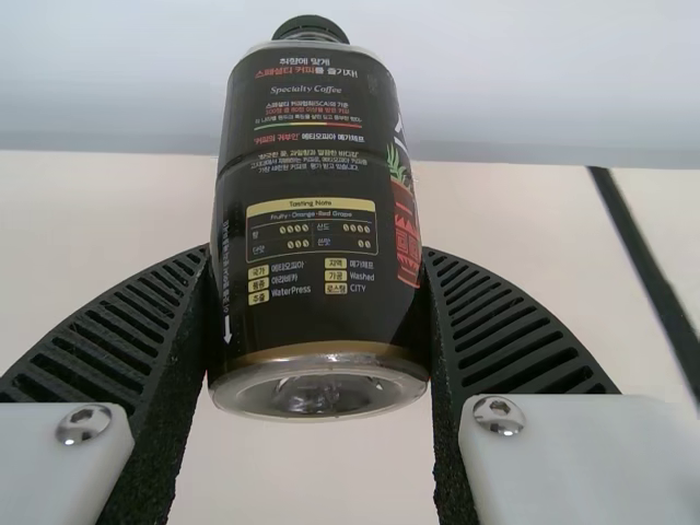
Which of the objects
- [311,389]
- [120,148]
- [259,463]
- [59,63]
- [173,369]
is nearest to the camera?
[173,369]

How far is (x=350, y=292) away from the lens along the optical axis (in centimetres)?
9.5

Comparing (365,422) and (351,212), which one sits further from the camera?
(365,422)

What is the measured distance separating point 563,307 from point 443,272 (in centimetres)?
19.5

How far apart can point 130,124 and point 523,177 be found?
1.116 ft

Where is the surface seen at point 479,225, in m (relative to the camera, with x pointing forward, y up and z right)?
(0.305, 0.026, 0.092)

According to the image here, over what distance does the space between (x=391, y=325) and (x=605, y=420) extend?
45 mm

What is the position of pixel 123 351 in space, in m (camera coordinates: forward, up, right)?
(0.082, -0.017, -0.044)

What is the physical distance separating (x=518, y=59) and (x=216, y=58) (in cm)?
23.7

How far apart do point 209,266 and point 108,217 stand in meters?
0.24

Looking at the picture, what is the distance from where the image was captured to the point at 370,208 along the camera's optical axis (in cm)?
10.4

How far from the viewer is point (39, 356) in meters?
0.08

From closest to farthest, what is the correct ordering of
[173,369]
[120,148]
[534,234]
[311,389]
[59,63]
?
1. [173,369]
2. [311,389]
3. [534,234]
4. [59,63]
5. [120,148]

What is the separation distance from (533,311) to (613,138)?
1.240 ft

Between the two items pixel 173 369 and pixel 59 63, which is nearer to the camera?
pixel 173 369

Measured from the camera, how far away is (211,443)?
218 millimetres

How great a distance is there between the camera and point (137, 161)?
0.35 m

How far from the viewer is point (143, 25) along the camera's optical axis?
0.32 metres

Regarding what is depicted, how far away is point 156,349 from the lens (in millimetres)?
83

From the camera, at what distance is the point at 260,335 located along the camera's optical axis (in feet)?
0.30

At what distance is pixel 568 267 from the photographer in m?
0.28

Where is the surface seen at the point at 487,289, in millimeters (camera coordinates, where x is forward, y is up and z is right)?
(99, -6, 31)

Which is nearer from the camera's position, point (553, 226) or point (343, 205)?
point (343, 205)
